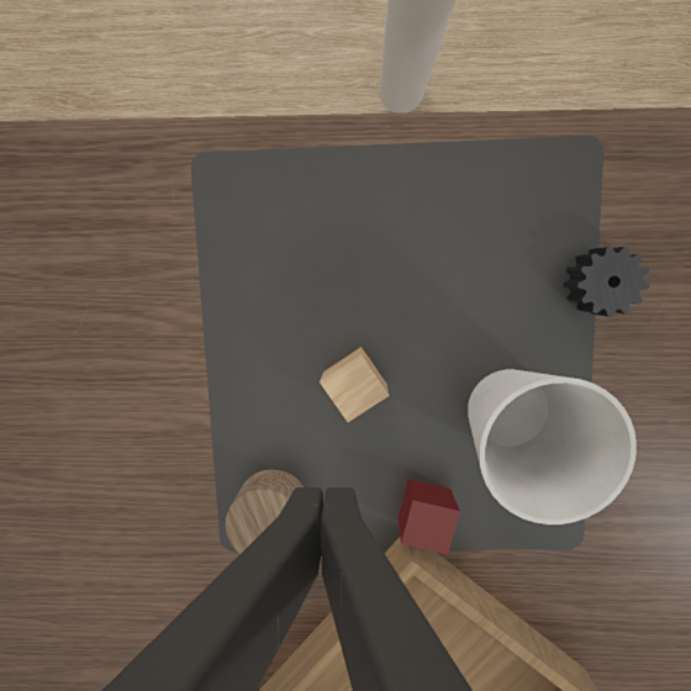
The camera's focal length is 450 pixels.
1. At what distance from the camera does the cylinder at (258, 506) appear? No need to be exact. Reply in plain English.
Measured from the camera, the cylinder at (258, 506) is 329 mm away.
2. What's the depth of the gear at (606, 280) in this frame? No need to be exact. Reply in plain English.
Along the camera's viewing axis, the gear at (606, 280) is 307 mm out.
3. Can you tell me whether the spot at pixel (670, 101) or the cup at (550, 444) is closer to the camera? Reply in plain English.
Comparing how far the spot at pixel (670, 101) and the cup at (550, 444) are from the camera, the nearer is the cup at (550, 444).
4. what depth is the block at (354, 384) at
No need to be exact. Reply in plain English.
The range from the camera to the block at (354, 384) is 312 mm.
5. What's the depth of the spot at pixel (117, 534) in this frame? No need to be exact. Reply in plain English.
The spot at pixel (117, 534) appears at a camera distance of 374 mm.
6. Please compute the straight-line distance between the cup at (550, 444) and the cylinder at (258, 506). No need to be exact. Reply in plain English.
In the real scene, the cup at (550, 444) and the cylinder at (258, 506) are separated by 216 mm, point to point.
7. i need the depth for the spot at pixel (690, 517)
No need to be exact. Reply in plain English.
The estimated depth of the spot at pixel (690, 517) from the camera is 354 mm.
